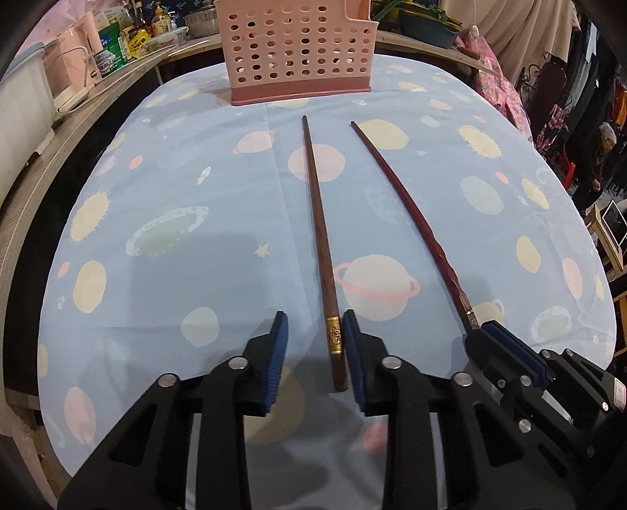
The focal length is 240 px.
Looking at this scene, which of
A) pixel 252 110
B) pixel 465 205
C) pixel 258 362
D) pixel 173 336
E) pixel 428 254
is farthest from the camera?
pixel 252 110

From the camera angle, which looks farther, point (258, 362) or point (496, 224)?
point (496, 224)

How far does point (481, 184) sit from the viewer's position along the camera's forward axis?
183mm

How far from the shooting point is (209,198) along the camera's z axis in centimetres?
16.9

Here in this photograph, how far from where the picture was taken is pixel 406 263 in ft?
0.474

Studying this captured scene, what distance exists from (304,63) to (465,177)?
0.718 ft

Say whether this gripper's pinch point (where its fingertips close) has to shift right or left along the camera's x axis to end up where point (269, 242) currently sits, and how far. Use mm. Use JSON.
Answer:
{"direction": "left", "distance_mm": 28}

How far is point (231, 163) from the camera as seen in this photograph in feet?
0.618

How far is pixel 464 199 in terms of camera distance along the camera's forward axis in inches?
6.80

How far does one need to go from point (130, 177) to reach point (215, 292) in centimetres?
17.6

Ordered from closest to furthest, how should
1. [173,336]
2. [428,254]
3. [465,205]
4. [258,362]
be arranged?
[258,362] < [173,336] < [428,254] < [465,205]

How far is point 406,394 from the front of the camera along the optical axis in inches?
2.42

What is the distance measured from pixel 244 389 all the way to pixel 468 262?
15.7 cm

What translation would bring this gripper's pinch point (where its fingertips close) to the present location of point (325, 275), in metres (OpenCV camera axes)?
(0.006, -0.023, 0.008)

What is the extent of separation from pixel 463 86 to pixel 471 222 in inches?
16.15

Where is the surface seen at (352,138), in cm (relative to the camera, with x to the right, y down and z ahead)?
(3.6, -10.8, 20.5)

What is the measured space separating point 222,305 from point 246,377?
6.6 centimetres

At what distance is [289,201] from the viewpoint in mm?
167

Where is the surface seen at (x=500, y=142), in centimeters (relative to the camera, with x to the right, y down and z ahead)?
(25.4, -15.3, 22.9)

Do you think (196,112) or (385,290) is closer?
(385,290)

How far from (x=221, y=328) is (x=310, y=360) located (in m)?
0.053

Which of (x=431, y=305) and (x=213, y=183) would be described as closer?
(x=431, y=305)

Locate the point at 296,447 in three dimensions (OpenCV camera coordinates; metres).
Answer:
(-0.009, 0.099, 0.094)

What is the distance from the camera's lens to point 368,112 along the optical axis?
0.758ft

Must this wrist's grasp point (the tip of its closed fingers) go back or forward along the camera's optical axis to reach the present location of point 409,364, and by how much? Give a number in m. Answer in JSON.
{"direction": "back", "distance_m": 0.055}

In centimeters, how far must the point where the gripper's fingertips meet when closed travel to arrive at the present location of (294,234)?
5.5

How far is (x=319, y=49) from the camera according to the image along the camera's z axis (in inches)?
7.91
